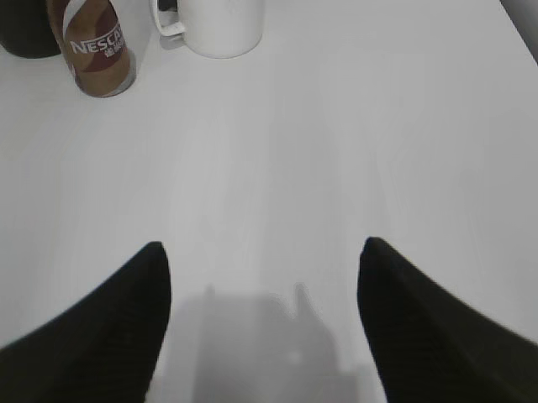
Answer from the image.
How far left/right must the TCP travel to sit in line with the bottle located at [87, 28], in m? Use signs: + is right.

-0.138

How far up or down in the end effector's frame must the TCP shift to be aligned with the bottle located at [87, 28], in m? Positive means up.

0.051

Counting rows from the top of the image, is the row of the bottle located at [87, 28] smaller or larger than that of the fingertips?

smaller

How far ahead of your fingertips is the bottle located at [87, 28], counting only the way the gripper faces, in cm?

25.6

